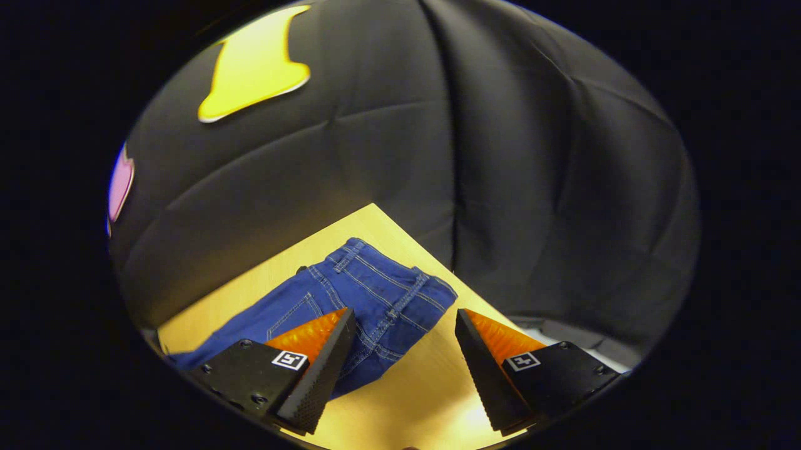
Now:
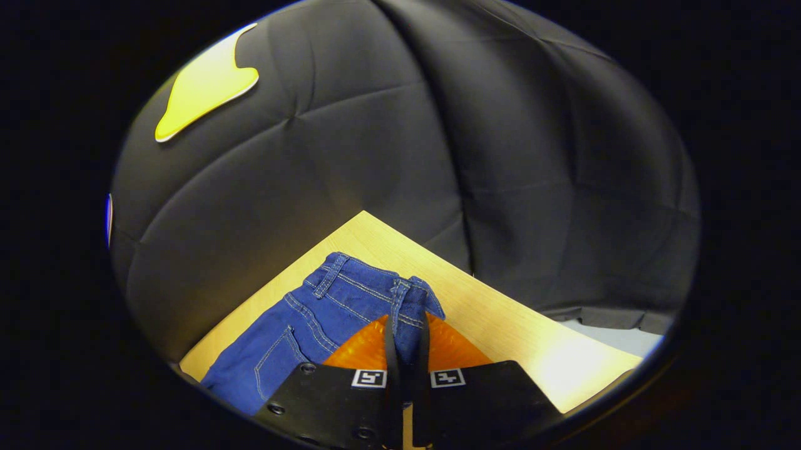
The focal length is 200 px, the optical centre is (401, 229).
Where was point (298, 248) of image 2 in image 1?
[311, 227]
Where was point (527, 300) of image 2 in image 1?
[495, 304]
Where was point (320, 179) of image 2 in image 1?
[343, 174]
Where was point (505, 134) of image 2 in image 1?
[506, 158]
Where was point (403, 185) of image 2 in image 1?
[408, 188]
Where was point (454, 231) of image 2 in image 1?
[443, 232]
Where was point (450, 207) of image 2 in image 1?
[444, 211]
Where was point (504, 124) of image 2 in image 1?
[508, 150]
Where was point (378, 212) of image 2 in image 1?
[384, 206]
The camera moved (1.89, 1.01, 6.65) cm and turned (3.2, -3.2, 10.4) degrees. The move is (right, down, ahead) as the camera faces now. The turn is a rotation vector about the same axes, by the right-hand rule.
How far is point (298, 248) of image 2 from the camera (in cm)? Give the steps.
Same point in image 1: (311, 227)
Lens distortion: too large to triangulate
Depth by eye ≈ 28.3 cm
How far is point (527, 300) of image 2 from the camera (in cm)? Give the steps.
Same point in image 1: (495, 304)
Lens distortion: too large to triangulate
Depth by eye ≈ 51.0 cm
